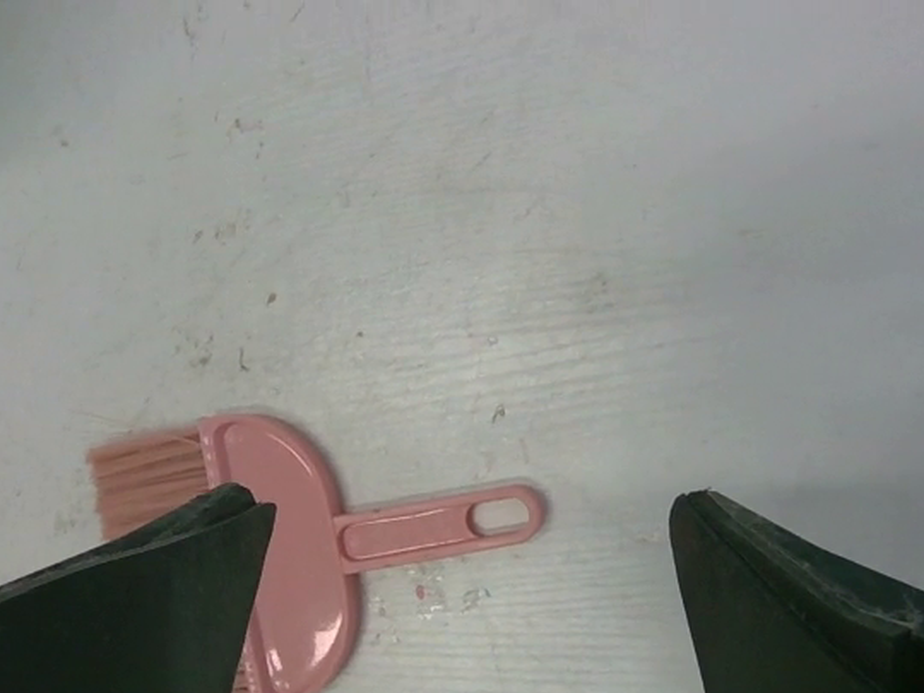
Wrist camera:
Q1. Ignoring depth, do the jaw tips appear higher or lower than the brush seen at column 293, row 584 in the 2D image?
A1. higher

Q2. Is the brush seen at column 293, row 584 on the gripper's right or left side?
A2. left

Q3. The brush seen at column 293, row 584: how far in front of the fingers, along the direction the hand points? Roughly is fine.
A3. 2 inches

